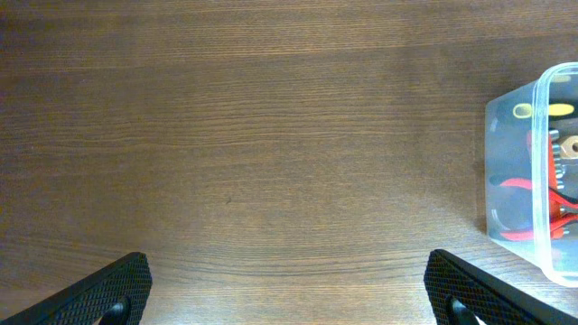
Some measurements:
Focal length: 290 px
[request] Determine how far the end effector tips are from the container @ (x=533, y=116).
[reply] 0.264 metres
